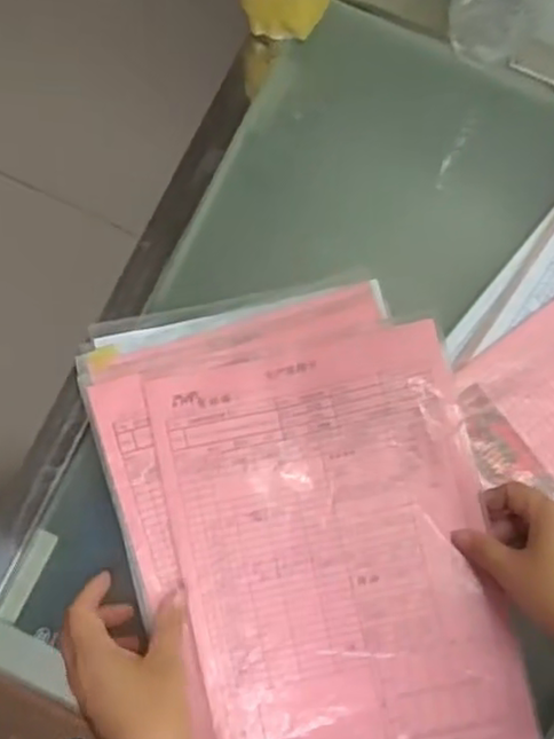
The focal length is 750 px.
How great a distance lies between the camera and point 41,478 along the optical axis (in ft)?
1.775

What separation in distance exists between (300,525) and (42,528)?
0.188 m

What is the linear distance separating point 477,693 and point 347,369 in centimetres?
24.0

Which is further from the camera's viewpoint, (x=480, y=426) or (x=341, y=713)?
(x=480, y=426)

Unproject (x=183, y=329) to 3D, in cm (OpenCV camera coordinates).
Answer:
(-6.8, -2.6, 55.4)

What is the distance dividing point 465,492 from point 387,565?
7.4 centimetres

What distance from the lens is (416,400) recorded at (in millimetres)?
527

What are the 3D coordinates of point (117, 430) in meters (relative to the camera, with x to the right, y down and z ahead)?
(-0.113, 0.046, 0.527)

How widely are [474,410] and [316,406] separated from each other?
116 mm

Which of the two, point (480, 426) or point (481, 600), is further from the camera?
point (480, 426)

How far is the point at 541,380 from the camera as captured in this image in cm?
54.8

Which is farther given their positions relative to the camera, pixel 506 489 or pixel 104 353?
pixel 104 353

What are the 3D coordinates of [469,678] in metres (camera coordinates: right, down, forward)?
(0.130, 0.209, 0.480)

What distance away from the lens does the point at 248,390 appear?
1.772 ft

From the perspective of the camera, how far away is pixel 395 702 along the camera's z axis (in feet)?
1.569

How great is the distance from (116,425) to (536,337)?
0.311 meters

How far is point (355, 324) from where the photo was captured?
548 mm

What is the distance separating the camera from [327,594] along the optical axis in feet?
1.647

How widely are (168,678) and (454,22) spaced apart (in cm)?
52.1

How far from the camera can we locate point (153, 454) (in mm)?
524

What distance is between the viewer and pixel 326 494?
52.1cm
